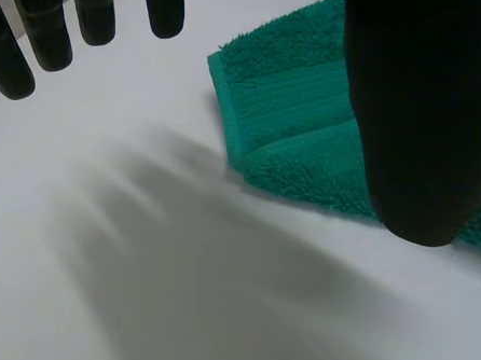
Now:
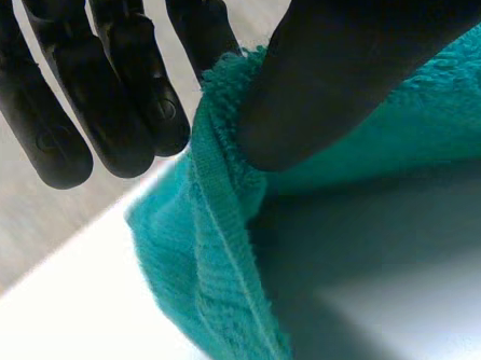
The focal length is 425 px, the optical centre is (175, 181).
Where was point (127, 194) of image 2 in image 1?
out of view
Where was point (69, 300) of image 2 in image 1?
out of view
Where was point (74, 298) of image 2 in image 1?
out of view
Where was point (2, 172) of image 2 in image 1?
out of view
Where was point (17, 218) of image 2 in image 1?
out of view
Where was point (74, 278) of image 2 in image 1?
out of view
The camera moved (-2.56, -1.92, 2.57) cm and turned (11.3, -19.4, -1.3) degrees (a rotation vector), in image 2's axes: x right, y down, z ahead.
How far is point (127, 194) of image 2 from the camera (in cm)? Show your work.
Same point in image 1: out of view, so can't triangulate
Depth by eye: about 62.6 cm
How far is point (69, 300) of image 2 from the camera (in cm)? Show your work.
Same point in image 1: out of view, so can't triangulate
Depth by eye: about 43.6 cm
